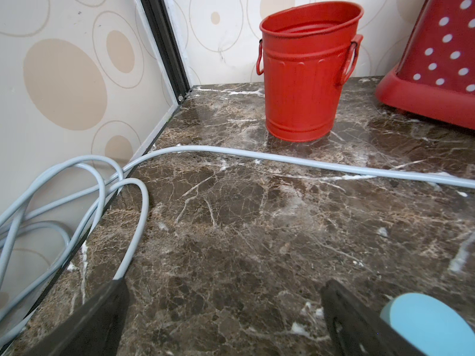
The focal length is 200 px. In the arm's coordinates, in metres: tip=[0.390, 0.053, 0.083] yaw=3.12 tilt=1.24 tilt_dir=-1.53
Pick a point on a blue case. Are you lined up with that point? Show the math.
Blue case: at (431, 326)
Going straight down, the gripper lands at: (241, 323)
Gap right in the picture ≈ 0.111 m
Gap up in the picture ≈ -0.009 m
Picture right, in the arm's axes = (cos(yaw), sin(yaw)) = (cos(3.12), sin(3.12)) = (-1.000, 0.022)
Picture up, in the arm's axes = (-sin(yaw), cos(yaw)) = (-0.022, -1.000)
Move = gap right · picture right + gap up · picture up = 0.111 · (-1.000, 0.022) + (-0.009) · (-0.022, -1.000) = (-0.111, 0.011) m
Goal = tip + move = (0.390, 0.053) + (-0.111, 0.011) = (0.279, 0.064) m
Distance to move = √((-0.111)² + 0.011²) = 0.112 m
Lined up (within 0.02 m)? 0.112 ≥ 0.02, so no
